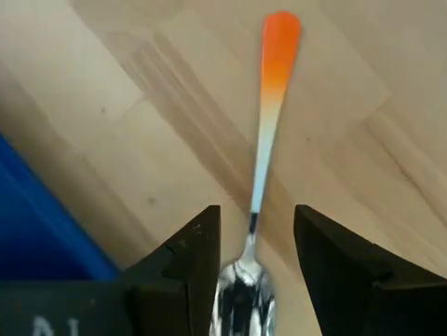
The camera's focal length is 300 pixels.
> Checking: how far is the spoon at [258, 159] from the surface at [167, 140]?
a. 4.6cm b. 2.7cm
a
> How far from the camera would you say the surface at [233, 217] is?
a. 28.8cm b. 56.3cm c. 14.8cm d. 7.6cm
c
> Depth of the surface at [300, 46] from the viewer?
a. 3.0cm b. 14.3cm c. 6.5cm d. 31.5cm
b
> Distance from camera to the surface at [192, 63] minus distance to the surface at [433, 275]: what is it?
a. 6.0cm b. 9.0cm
b
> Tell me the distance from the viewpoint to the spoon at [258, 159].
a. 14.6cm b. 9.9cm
a
